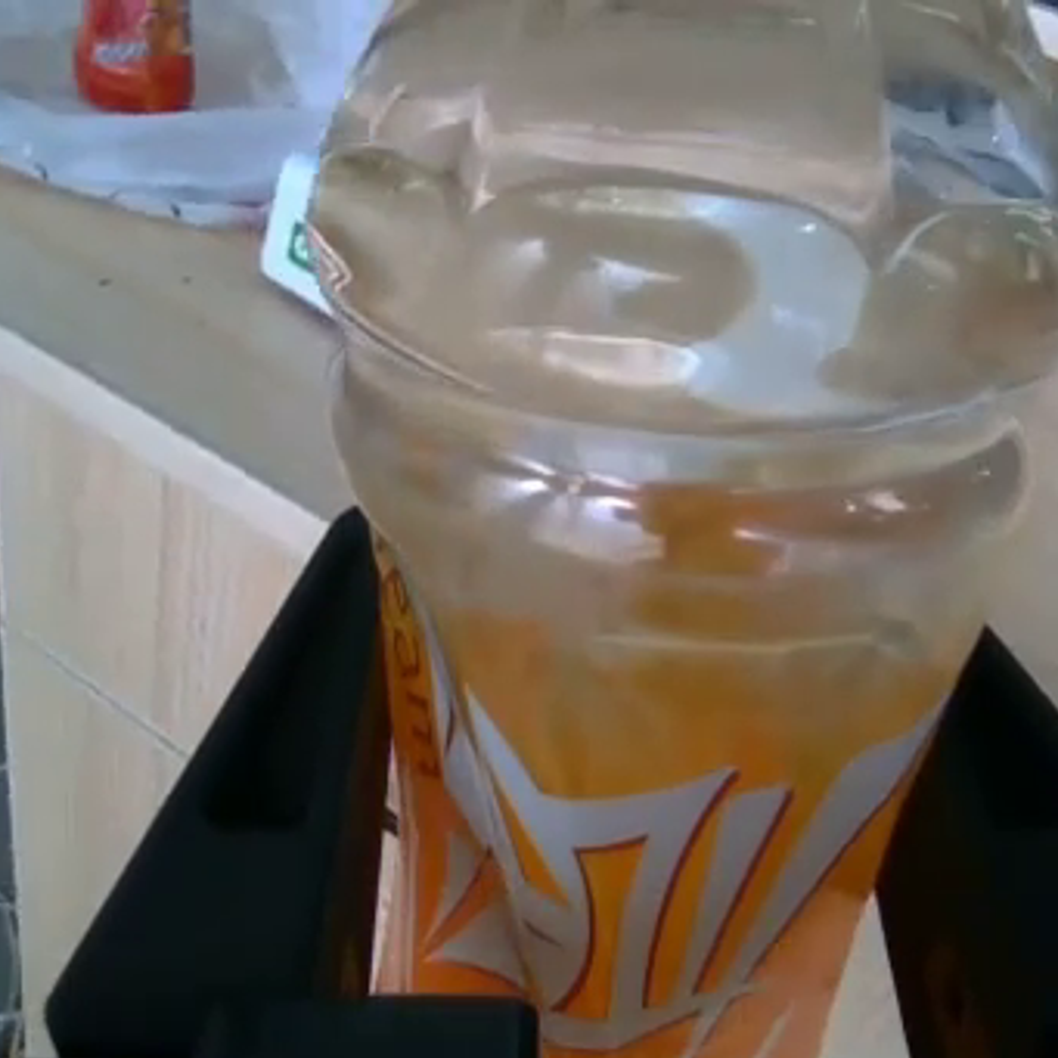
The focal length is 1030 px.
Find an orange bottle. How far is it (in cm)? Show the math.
Pixel: (131, 48)
Edge pixels: (76, 57), (190, 57)
Size in the image = 190 - 76 = 114 px
Actual size ~ 6.0 cm
Distance from the camera = focal length * actual size / size in the image = 1030 * 6.0 / 114 = 54.2 cm
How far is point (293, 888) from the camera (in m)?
0.077
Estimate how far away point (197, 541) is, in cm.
36.1
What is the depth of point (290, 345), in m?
0.411
